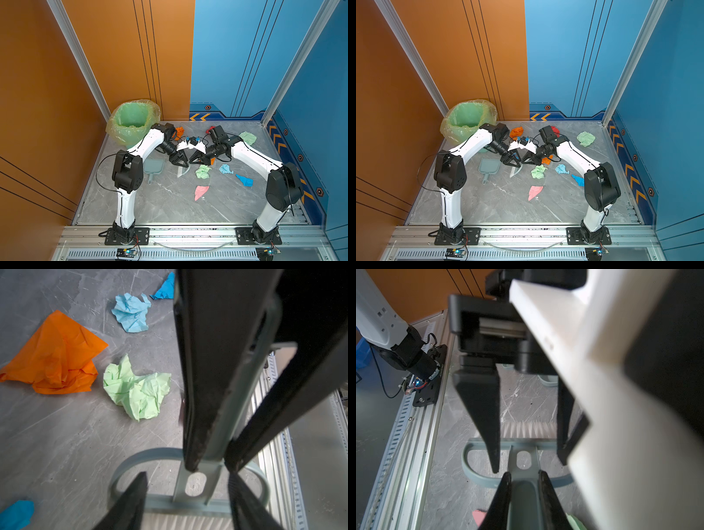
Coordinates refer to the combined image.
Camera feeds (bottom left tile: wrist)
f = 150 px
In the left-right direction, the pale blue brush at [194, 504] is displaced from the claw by 0.5 cm to the right.
